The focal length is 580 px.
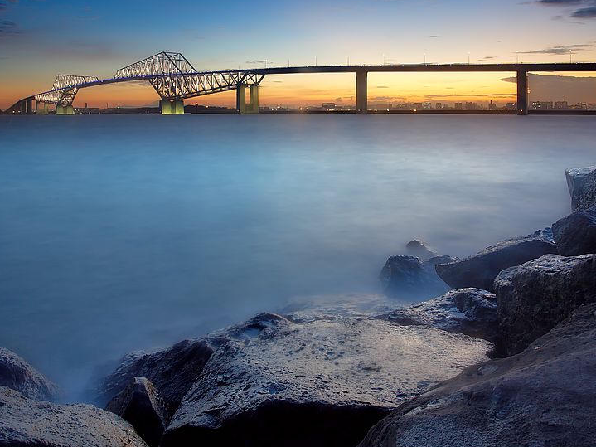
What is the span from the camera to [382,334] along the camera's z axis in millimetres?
3238

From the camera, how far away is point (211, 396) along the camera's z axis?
2.61 metres

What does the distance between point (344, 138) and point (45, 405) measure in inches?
1478

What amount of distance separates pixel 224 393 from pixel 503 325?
67.9 inches

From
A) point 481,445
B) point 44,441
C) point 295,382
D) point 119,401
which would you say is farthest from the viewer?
point 119,401

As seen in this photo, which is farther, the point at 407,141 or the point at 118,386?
the point at 407,141

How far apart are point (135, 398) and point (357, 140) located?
113 ft

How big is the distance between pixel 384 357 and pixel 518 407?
1205 mm

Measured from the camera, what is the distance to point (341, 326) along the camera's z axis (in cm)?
336

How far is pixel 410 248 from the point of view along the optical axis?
291 inches

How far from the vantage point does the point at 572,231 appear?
13.7 ft

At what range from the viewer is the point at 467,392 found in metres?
1.86

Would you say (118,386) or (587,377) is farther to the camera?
(118,386)

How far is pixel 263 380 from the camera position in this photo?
8.41ft

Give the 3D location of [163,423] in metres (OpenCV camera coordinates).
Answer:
(-0.66, 0.98, 2.84)

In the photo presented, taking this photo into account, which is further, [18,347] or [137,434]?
[18,347]

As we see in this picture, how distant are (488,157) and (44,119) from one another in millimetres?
66663

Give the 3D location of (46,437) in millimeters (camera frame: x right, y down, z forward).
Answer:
(-922, 786, 2145)

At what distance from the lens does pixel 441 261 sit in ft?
20.4

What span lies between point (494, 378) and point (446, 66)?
167ft

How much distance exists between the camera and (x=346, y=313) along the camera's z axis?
17.5ft

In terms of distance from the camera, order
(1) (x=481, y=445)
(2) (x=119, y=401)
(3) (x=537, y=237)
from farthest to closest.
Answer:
(3) (x=537, y=237), (2) (x=119, y=401), (1) (x=481, y=445)

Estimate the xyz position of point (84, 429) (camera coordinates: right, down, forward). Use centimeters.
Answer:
(-86, 84, 236)
